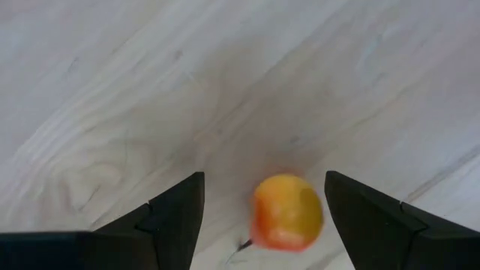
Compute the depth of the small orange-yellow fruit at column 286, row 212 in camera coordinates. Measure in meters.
0.096

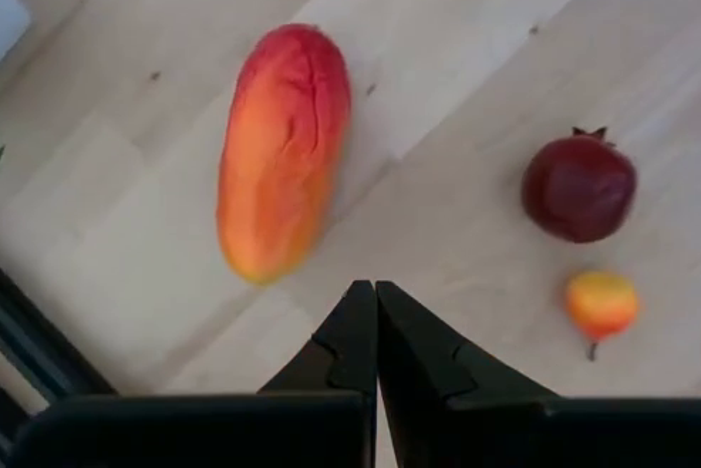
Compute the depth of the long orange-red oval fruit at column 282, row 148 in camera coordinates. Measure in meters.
0.193

